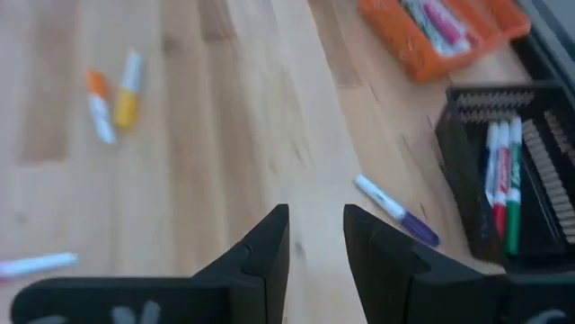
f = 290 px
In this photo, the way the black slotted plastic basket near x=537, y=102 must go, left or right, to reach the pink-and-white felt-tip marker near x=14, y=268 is left.
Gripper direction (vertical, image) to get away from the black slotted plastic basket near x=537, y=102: down.
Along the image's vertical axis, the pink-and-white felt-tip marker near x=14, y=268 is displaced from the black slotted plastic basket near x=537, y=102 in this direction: down.
